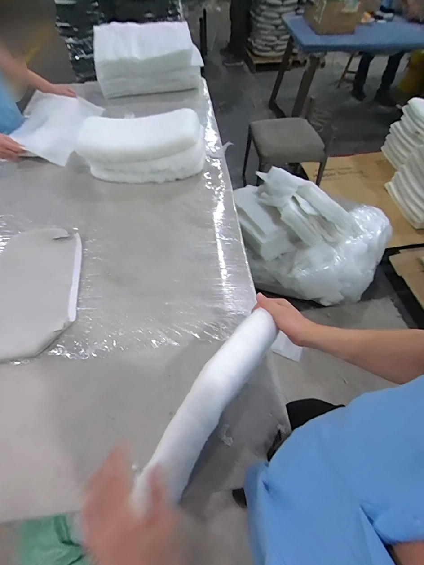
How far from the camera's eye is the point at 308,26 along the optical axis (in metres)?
2.019

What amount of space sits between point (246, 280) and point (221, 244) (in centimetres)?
16.0

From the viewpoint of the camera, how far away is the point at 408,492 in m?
0.195

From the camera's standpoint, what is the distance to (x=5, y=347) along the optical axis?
0.707 meters

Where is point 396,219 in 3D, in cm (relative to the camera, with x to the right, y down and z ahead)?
(129.5, -44.2, 186.1)

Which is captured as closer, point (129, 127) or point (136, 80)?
point (129, 127)

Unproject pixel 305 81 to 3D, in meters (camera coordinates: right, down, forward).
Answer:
(0.760, -1.635, 2.156)

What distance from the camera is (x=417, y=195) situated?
5.529 feet

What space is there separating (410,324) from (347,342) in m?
1.352

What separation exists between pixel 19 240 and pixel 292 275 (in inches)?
46.92

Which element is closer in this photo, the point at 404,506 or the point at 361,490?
the point at 404,506

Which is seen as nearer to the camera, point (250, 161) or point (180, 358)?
point (180, 358)

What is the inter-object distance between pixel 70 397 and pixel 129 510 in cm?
43.3

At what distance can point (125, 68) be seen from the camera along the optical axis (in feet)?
4.397

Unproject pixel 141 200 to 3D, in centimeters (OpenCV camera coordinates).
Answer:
(-27.2, -31.7, 102.0)

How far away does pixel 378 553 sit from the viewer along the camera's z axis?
7.17 inches

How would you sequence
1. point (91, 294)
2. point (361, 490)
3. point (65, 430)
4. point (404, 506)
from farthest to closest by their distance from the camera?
1. point (91, 294)
2. point (65, 430)
3. point (361, 490)
4. point (404, 506)

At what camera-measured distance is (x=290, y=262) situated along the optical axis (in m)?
1.497

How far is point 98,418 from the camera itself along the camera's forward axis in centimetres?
62.5

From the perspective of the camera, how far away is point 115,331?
2.453 feet

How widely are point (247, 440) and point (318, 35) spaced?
2.776 m

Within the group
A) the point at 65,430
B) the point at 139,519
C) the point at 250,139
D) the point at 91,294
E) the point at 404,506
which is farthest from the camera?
the point at 250,139

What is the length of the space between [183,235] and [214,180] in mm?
334
